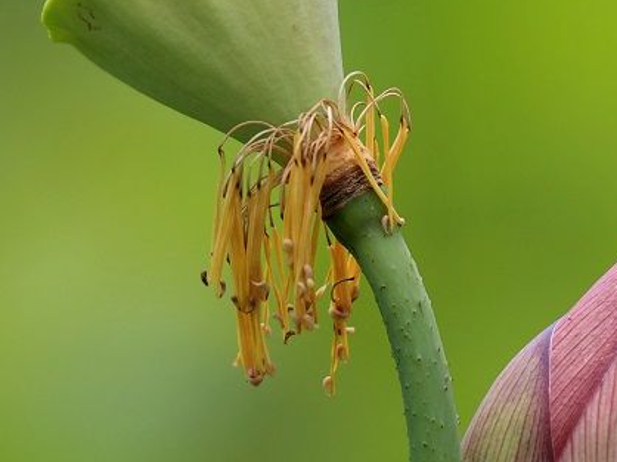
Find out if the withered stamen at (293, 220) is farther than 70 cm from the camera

No

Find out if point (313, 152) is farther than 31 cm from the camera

Yes

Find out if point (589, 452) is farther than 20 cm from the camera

Yes

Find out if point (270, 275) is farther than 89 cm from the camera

No

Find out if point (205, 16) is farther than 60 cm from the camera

No

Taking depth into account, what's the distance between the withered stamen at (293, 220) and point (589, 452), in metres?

0.066 m

